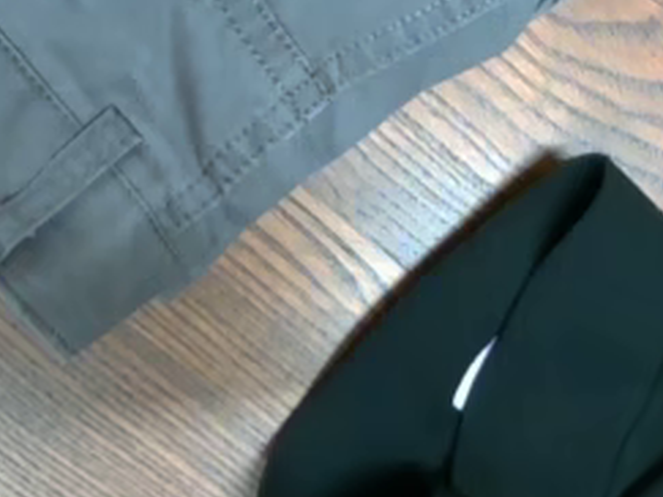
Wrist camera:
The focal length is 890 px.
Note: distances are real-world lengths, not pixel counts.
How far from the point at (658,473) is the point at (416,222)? 12.2 centimeters
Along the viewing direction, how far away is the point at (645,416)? 29.4 centimeters
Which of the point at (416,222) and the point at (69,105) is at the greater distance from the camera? The point at (416,222)
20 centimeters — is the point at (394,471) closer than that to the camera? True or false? False
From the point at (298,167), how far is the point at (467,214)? 8.1 centimeters
